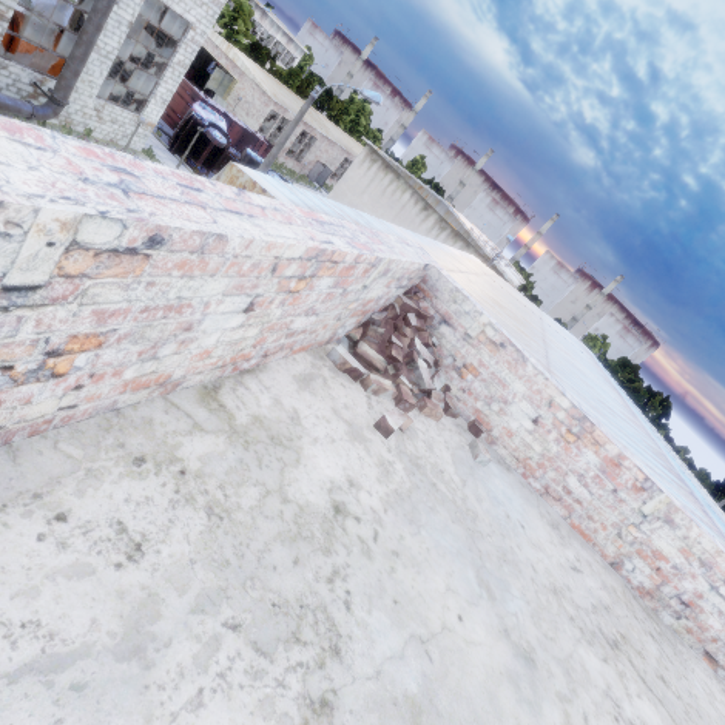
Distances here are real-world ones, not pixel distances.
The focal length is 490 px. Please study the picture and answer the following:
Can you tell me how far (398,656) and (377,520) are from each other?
667 mm

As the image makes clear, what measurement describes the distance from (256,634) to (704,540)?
412 centimetres

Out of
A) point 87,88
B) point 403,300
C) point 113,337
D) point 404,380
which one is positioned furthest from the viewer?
point 87,88

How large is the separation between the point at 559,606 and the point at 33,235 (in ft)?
10.8

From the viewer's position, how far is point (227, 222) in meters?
1.55

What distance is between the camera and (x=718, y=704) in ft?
11.8

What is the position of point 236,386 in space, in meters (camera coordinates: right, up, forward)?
(-0.60, -0.12, 2.43)

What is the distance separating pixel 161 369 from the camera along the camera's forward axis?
1827 mm

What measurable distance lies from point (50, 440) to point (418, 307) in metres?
3.32

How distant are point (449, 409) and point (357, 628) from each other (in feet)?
8.51

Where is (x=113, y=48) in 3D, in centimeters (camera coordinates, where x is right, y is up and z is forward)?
(-1084, 1368, 2320)

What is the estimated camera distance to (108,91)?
92.9 feet

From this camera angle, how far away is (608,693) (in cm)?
261

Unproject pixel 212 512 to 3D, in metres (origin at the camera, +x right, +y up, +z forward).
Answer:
(-0.53, -0.54, 1.74)

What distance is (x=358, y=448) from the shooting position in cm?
278

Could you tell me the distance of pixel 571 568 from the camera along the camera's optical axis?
3.60 meters

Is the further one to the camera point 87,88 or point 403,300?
point 87,88

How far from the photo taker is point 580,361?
13.3 m

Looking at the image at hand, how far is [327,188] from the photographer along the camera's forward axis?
62.2 meters

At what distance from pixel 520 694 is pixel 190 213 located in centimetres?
235

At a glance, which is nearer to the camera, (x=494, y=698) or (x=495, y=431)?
(x=494, y=698)

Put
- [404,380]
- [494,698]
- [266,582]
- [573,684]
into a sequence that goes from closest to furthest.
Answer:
1. [266,582]
2. [494,698]
3. [573,684]
4. [404,380]

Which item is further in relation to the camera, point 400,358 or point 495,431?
point 495,431
